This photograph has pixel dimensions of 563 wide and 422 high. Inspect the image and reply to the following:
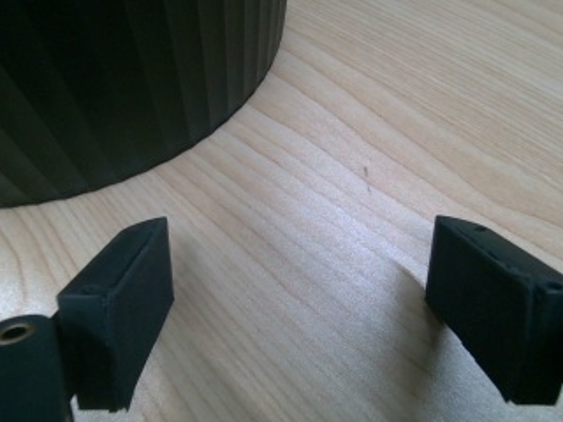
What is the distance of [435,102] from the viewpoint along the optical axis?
0.146m

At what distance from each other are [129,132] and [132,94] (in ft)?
0.072

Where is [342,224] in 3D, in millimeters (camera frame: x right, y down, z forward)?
(18, 4, 117)

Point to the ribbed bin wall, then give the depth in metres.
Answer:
(71, 87), 0.073 metres

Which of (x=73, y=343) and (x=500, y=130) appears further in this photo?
(x=500, y=130)

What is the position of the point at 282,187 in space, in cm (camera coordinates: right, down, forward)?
(0.0, -0.8, 12.3)

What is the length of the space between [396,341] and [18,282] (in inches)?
4.10

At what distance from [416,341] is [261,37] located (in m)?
0.095

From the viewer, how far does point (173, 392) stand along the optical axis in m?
0.091

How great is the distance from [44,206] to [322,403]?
0.325ft

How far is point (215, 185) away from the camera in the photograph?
0.402 ft

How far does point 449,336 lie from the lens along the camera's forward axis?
10.2 cm

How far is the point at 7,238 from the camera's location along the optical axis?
110 millimetres

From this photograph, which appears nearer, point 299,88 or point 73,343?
point 73,343

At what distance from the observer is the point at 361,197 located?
4.83 inches

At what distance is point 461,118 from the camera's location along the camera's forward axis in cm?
14.2

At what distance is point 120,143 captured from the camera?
10.7cm

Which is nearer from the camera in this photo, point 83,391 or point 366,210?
point 83,391
